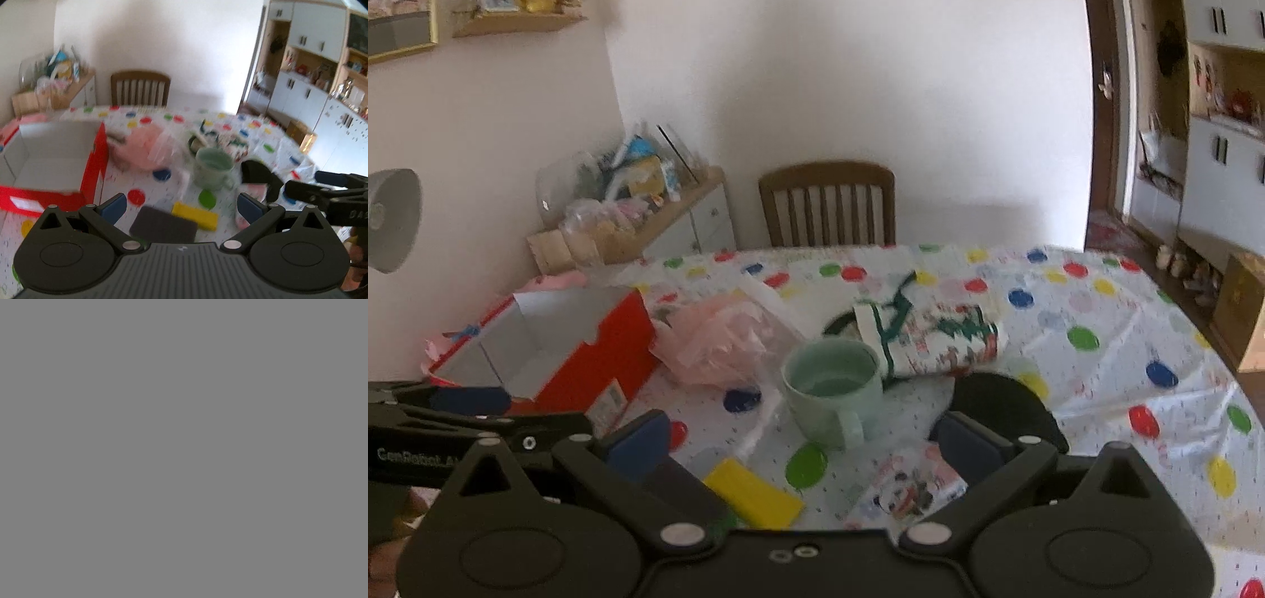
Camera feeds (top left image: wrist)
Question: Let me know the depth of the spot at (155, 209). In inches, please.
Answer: 11.6 inches

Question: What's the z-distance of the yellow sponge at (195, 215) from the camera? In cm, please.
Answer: 31.5 centimetres

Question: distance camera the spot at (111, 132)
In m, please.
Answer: 0.431 metres

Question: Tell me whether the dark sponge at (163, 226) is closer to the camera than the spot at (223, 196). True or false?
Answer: true

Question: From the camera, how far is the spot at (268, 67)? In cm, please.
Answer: 256.4 centimetres

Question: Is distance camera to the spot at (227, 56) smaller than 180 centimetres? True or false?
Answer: true

